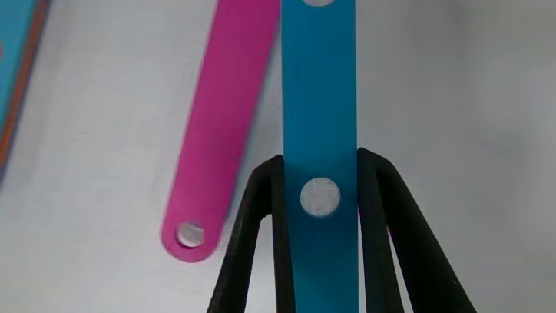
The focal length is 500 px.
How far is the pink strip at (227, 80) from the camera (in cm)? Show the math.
Physical size ≈ 2.0 cm
Edges: (200, 73), (259, 89)
Size in the image = √((259 - 200)² + (89 - 73)²) = 61 px
Distance from the camera = focal length × physical size / size in the image = 500 × 2.0 / 61 = 16.4 cm
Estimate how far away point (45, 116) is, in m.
0.173
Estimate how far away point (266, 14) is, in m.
0.159
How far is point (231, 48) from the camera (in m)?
0.161
